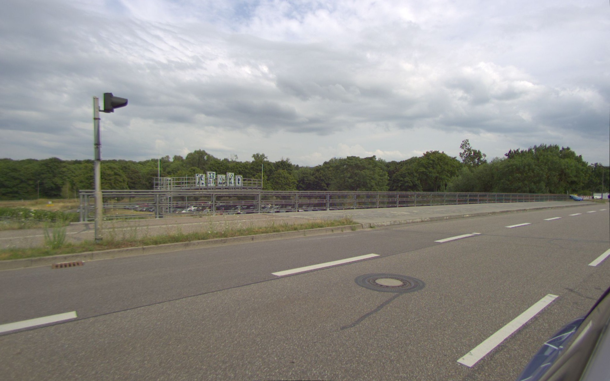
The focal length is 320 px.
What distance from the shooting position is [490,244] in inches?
346

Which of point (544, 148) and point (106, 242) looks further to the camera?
point (544, 148)

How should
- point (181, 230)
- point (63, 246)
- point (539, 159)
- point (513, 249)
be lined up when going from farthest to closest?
point (539, 159), point (181, 230), point (513, 249), point (63, 246)

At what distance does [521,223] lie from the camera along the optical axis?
45.6ft

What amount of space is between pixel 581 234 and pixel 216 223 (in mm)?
12556

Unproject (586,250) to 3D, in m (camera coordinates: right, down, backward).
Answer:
(7.21, 1.54, -7.95)

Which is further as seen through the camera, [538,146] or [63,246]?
[538,146]

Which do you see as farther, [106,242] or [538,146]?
[538,146]

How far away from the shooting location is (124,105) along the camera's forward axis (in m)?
7.79

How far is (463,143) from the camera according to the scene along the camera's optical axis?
73.7 metres

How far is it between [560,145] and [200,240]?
7146 centimetres

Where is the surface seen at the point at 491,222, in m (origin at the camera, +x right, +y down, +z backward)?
(8.84, 1.59, -14.62)

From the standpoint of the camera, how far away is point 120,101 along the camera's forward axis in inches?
298

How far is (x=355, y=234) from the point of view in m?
10.7

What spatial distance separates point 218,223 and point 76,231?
13.4ft

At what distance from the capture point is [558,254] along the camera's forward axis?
7.43 metres

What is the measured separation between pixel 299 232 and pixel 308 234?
1.06 ft

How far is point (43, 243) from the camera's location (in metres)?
6.91

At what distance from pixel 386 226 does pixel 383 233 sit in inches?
80.6

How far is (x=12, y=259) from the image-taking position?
603 centimetres

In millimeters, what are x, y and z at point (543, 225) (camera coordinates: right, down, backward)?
(10327, 1581, -13416)

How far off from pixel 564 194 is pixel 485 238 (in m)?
53.7

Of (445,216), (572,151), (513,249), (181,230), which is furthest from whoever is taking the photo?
(572,151)
